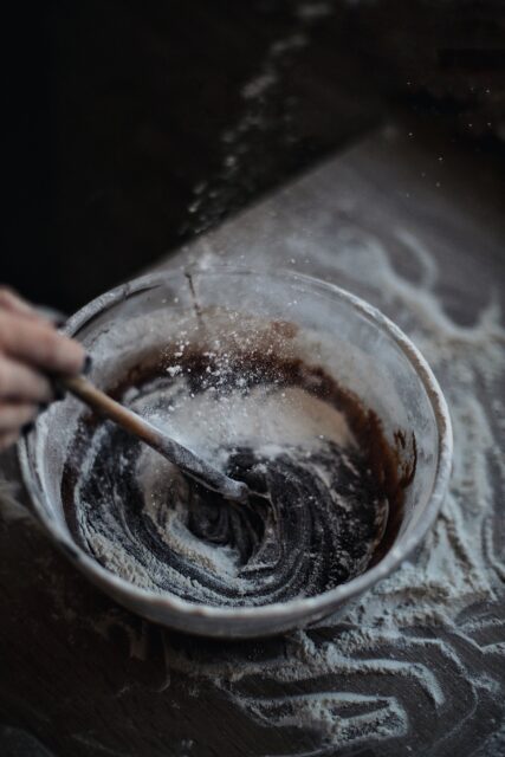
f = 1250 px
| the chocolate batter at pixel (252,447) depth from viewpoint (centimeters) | 79.1 |
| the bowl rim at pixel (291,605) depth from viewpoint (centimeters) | 63.3 |
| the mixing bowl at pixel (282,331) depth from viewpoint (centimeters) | 80.9 |
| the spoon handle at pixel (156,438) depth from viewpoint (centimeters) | 70.9 |
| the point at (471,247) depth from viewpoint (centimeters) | 94.8 |
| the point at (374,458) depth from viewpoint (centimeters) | 78.6 |
